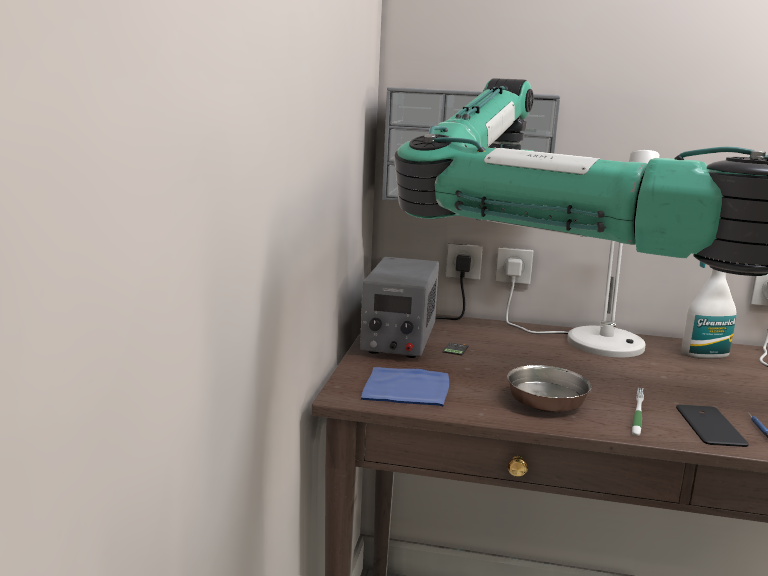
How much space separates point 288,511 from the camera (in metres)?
1.292

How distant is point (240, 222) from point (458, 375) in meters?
0.662

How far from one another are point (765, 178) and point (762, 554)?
1442 mm

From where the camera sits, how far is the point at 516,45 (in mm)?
1641

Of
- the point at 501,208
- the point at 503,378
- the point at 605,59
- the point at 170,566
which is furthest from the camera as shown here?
the point at 605,59

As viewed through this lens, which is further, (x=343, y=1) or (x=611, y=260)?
(x=611, y=260)

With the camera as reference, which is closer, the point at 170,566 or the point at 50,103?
the point at 50,103

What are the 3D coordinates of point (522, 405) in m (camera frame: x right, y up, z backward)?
(0.250, -0.212, -1.329)

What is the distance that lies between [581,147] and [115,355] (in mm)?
1277

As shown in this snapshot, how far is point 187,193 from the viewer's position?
782 mm

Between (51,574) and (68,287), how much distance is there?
235 millimetres

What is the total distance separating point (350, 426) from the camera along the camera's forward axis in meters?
1.316

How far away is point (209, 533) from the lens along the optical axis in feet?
3.064

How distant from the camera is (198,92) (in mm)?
785

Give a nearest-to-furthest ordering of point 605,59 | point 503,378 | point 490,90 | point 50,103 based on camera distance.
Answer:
point 50,103, point 490,90, point 503,378, point 605,59

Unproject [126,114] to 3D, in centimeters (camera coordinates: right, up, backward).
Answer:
(-22.7, 15.3, -64.8)

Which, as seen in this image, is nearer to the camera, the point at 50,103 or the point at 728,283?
the point at 50,103

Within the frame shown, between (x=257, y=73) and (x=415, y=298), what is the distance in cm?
64.9

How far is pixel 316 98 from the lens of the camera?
1226mm

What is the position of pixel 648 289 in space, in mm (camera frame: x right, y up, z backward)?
(620, -4, -1725)

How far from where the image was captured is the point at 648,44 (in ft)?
5.220

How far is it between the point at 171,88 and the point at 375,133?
41.09 inches

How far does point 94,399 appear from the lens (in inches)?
25.18
